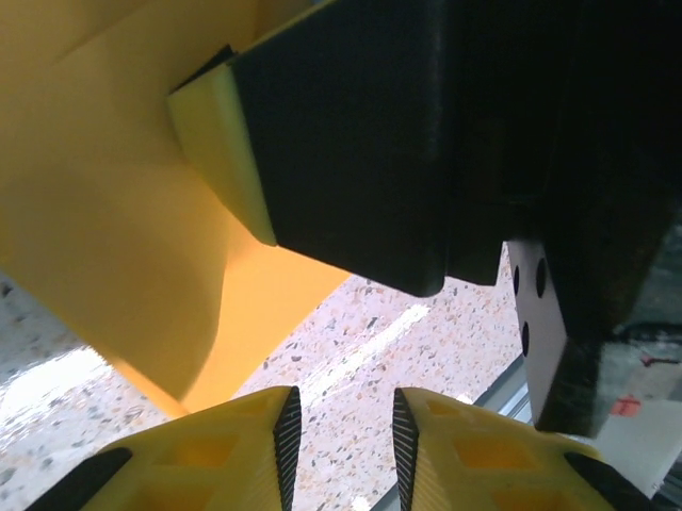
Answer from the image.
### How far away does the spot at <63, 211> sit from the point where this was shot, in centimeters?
approx. 9.2cm

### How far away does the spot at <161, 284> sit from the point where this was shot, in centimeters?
approx. 11.0cm

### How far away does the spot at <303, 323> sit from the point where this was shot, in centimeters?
approx. 14.2cm

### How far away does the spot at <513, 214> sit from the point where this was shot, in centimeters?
approx. 7.3cm

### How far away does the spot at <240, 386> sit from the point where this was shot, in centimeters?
approx. 13.4cm

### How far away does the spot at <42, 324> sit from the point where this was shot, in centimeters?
approx. 9.6cm

